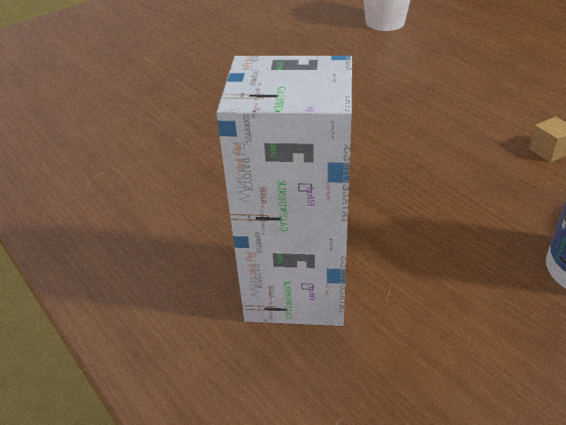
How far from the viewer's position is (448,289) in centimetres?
48.6

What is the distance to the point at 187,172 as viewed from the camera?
61.8cm

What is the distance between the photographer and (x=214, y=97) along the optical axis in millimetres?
728

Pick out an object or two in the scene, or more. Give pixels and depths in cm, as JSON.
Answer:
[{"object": "cube", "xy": [549, 139], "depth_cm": 59.5}]

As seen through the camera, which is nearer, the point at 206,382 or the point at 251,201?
the point at 251,201

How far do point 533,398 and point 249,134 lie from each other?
0.26 meters

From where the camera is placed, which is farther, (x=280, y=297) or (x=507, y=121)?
(x=507, y=121)

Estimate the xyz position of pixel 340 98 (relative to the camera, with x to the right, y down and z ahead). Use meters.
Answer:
(0.033, -0.066, 0.348)

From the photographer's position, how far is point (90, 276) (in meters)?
0.51

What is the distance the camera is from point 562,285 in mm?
482

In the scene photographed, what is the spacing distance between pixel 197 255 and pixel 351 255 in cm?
13.4

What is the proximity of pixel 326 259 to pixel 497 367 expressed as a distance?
14.5 cm

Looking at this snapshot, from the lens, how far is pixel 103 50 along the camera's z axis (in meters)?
0.84

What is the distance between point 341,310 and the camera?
0.45 metres

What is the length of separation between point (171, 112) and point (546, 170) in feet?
1.36

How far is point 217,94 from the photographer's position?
0.73 m

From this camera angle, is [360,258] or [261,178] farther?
[360,258]

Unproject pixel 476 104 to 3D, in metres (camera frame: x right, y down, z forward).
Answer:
(0.222, -0.123, 0.691)
